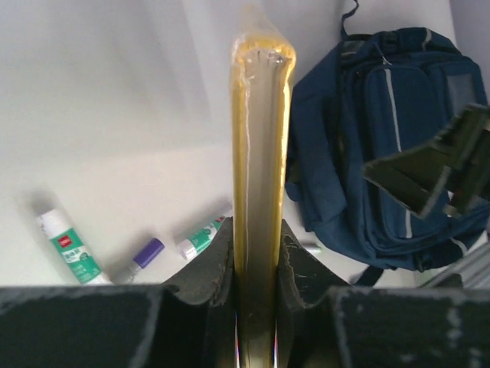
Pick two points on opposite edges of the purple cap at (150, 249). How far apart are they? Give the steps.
Real span ~ 2.8 cm
Opposite edges: (138, 263), (159, 241)
Span in the image = sqrt((159 - 138)**2 + (263 - 241)**2) = 30 px
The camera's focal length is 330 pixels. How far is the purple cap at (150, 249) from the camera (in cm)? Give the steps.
Distance from the camera = focal length * real span / span in the image = 330 * 2.8 / 30 = 30.8 cm
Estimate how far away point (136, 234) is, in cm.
32.5
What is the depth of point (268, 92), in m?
0.070
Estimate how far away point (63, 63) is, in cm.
29.8
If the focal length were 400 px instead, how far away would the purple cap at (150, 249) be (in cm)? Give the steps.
Distance from the camera = focal length * real span / span in the image = 400 * 2.8 / 30 = 37.3 cm
